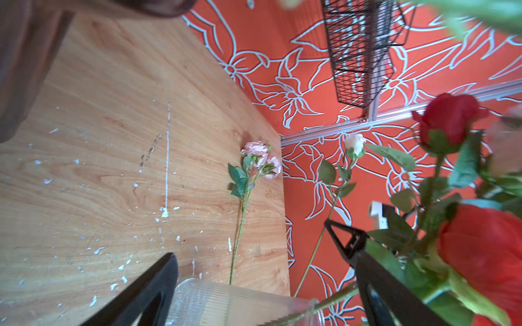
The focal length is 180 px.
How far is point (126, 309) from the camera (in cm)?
6.1
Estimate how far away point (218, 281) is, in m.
0.35
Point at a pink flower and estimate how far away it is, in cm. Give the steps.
Pixel: (254, 147)
Edges: (243, 148), (267, 148)
Span in the image = 267 − 243 = 24 px
Physical span ≈ 6.6 cm
Depth = focal length × physical span ÷ span in the image = 180 × 6.6 ÷ 24 = 49.5 cm
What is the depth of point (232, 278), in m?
0.39
